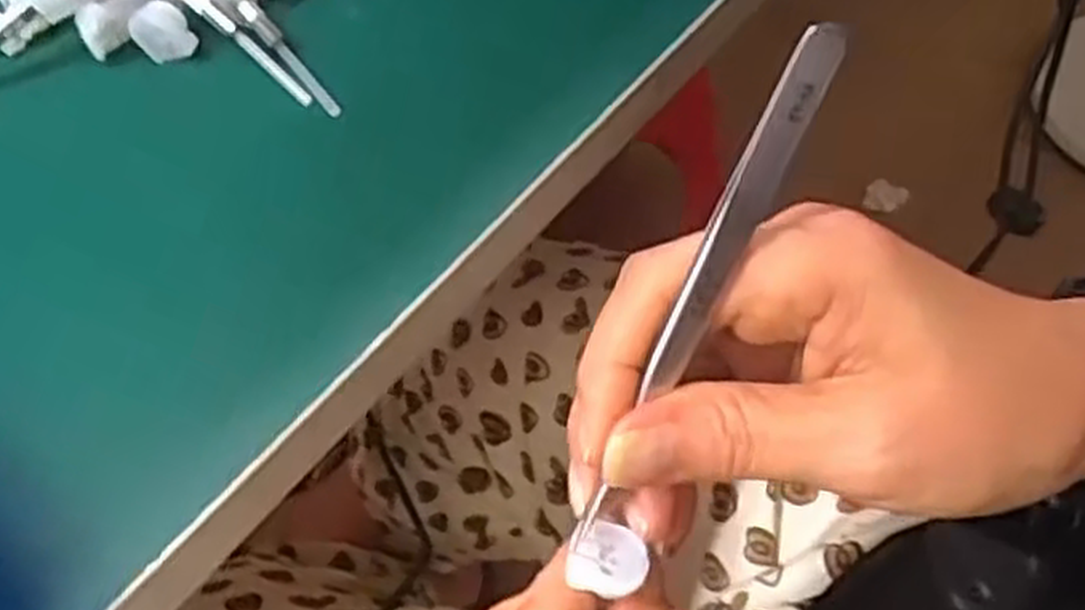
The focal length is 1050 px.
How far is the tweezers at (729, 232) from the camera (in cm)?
23.1
